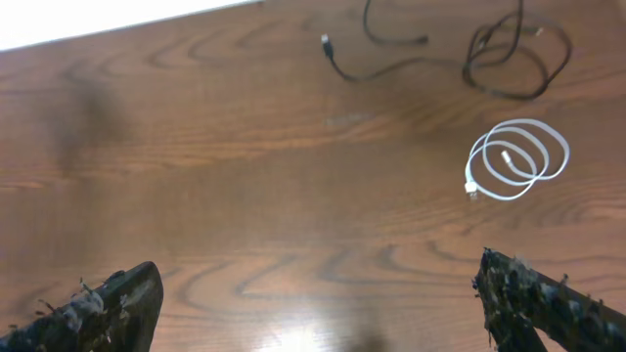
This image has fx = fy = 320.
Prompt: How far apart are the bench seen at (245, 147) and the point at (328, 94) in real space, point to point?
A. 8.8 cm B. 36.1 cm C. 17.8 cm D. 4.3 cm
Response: C

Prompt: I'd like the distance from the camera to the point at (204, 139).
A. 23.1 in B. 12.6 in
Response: A

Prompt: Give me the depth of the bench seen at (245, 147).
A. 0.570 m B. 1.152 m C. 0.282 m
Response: A

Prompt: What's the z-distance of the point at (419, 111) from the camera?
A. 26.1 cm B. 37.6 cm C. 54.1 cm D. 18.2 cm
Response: C

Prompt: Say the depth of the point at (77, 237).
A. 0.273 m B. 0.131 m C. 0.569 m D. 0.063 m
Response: C

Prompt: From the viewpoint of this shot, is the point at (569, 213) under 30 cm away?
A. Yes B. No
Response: B

